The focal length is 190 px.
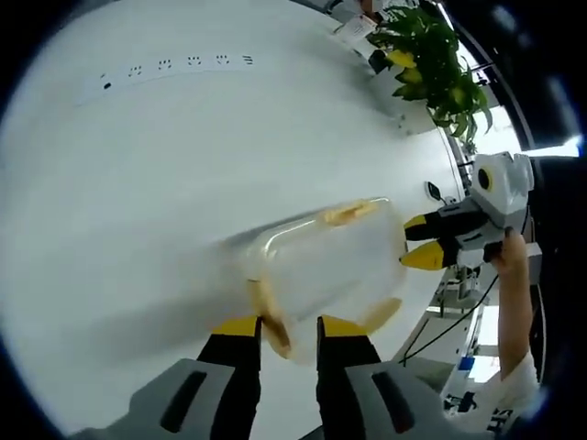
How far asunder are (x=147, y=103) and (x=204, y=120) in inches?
3.11

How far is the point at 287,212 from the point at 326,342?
0.152 m

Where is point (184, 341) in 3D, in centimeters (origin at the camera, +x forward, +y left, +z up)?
(13.8, 9.7, -10.5)

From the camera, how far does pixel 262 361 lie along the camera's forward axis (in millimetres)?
172

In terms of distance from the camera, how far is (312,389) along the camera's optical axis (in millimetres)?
196

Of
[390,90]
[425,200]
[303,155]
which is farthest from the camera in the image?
[425,200]

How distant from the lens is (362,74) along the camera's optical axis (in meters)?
0.393

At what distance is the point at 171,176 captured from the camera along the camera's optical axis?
0.500 ft

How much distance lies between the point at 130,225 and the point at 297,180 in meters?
0.184

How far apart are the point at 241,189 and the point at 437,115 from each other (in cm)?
49.2

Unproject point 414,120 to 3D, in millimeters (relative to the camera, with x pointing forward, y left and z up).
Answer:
(346, -303, 261)

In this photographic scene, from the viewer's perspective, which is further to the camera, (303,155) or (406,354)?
(406,354)

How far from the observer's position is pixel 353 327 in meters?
0.087

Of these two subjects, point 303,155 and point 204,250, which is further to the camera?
point 303,155

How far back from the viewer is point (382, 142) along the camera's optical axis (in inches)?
13.82

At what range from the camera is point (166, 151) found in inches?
5.92

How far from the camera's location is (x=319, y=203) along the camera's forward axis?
0.235 metres
